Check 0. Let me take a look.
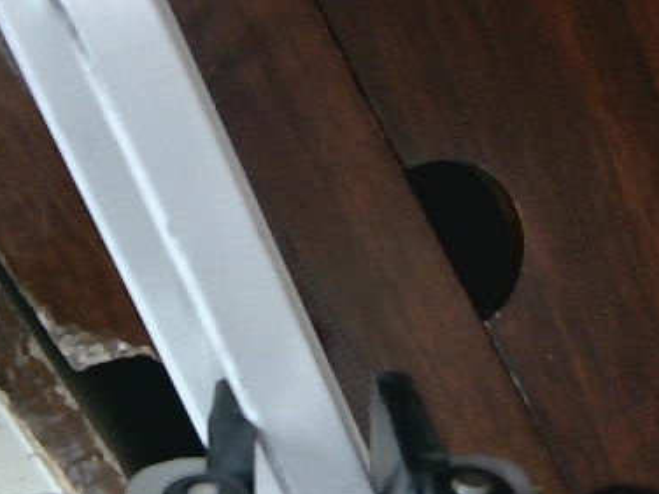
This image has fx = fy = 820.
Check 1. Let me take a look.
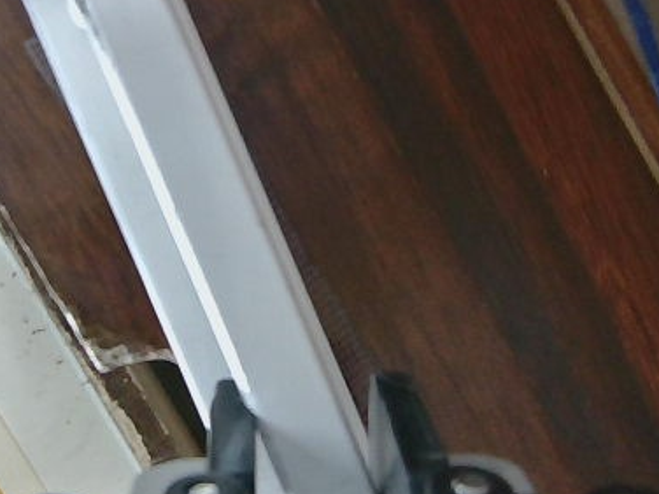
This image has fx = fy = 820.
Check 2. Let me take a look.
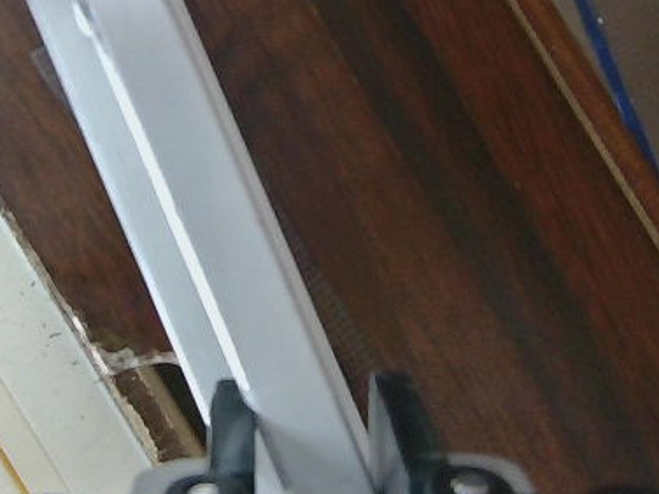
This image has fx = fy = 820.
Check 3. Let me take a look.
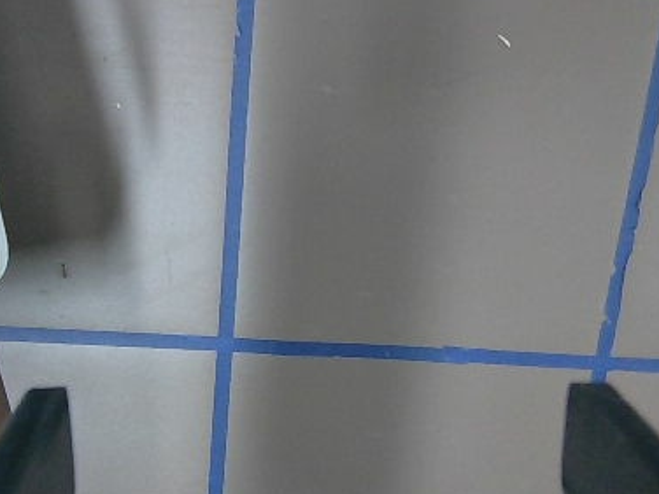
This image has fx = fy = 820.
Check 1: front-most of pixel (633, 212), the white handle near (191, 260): the white handle near (191, 260)
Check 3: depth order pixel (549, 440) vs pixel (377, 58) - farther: pixel (549, 440)
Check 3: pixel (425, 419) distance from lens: 53.9 cm
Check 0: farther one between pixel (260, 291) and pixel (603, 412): pixel (603, 412)
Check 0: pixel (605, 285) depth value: 19.2 cm
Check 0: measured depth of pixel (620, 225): 19.1 cm
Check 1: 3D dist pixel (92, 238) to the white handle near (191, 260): 5.5 cm
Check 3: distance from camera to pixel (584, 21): 46.4 cm
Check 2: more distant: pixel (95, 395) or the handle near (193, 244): pixel (95, 395)
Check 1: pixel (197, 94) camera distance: 14.7 cm
